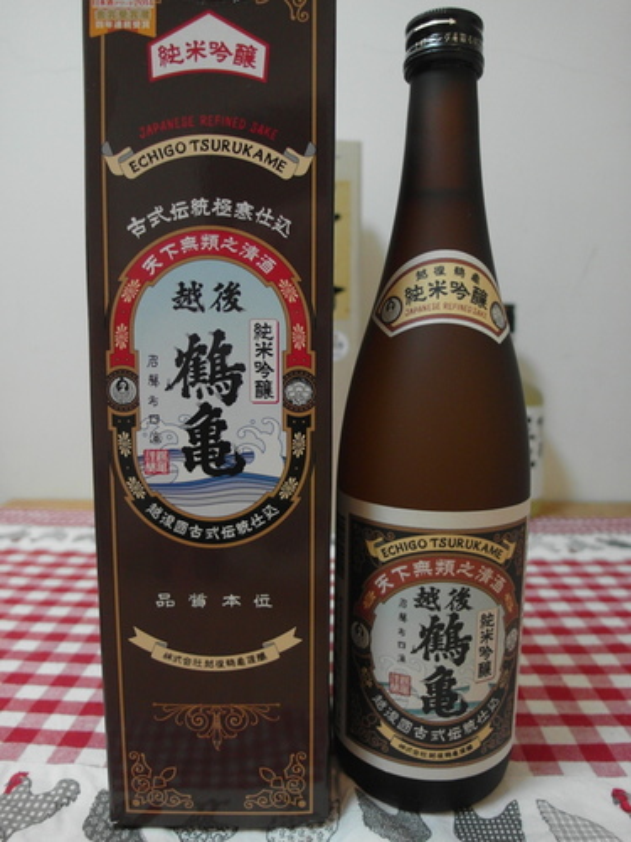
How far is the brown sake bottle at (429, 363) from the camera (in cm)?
24.2
